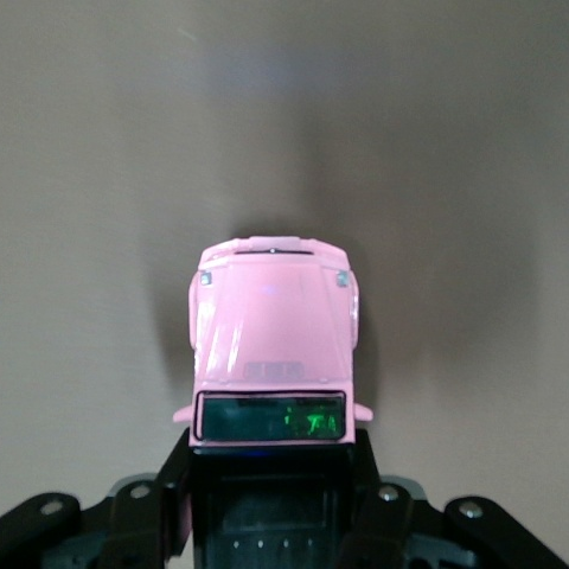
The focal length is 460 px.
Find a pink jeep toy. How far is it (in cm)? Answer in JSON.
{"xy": [273, 299], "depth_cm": 13.0}
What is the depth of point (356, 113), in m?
0.159
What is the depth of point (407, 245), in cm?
16.7
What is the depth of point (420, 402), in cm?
17.6
